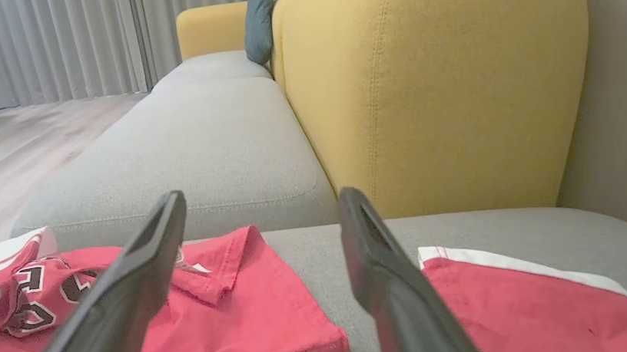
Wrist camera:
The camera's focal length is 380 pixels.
Tell me how far it is between the yellow backrest at <425, 71> and the garment at <240, 317>. Round it. Say it as you would aloud. Answer: Thirty-six centimetres
So how far is the surface at <31, 60> from the surface at <505, 61>? Round it. Say it as you would aloud. Answer: Four hundred three centimetres
quick q: the surface at <60, 90> under 600 centimetres from the cam? Return a boolean. Answer: True
Guess how far the yellow backrest at <425, 71> is from the lens. Round it. Say it as you would aloud. Answer: Forty-nine centimetres
Compute the depth of the garment at <240, 317> in camera coordinates. Round it. Say it as you would aloud. Answer: Twenty-nine centimetres
Quick one: the surface at <289, 330> or the surface at <505, 61>, which is farther out from the camera? Answer: The surface at <505, 61>
